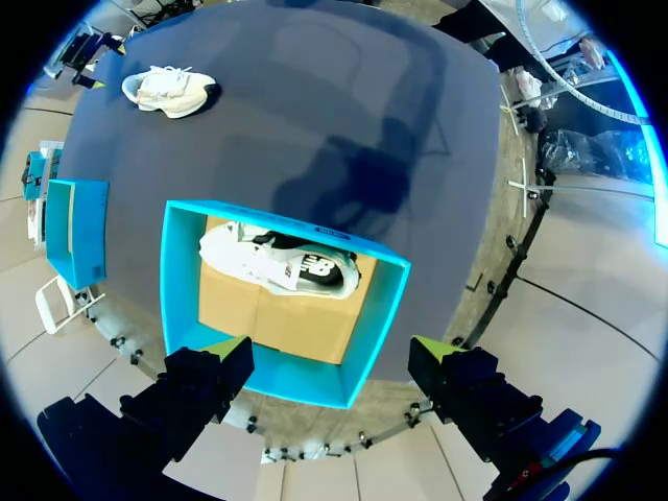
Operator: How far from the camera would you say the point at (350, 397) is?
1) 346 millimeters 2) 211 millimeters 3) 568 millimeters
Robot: 1
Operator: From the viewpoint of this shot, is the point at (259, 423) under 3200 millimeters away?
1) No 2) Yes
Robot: 2
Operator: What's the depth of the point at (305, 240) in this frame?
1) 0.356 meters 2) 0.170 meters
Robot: 1
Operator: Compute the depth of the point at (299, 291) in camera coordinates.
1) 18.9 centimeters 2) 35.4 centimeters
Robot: 2
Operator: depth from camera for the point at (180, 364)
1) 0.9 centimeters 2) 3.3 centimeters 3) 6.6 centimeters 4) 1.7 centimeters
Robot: 3
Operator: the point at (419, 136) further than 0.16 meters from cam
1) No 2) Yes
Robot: 2
